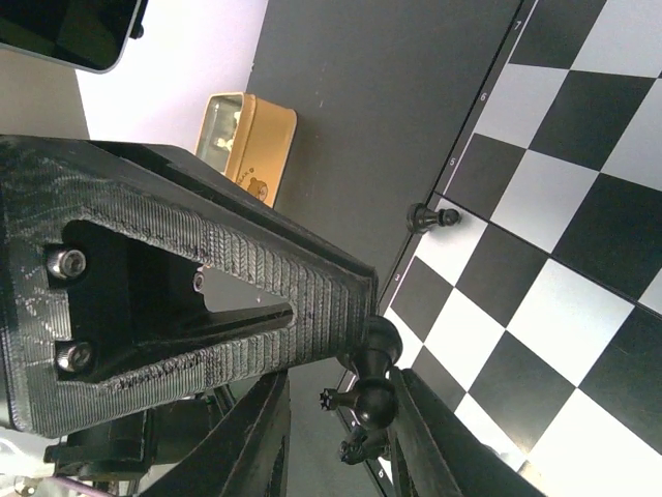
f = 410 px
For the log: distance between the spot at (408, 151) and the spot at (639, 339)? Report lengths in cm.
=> It comes to 16.3 cm.
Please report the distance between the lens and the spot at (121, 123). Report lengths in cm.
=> The spot at (121, 123) sits about 60.7 cm away.
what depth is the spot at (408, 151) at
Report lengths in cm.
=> The spot at (408, 151) sits about 24.9 cm away.
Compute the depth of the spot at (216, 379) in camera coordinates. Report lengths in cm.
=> Looks like 8.7 cm.
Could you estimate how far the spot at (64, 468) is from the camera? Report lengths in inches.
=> It's about 13.2 in away.
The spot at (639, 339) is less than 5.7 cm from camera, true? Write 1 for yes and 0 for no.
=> 0
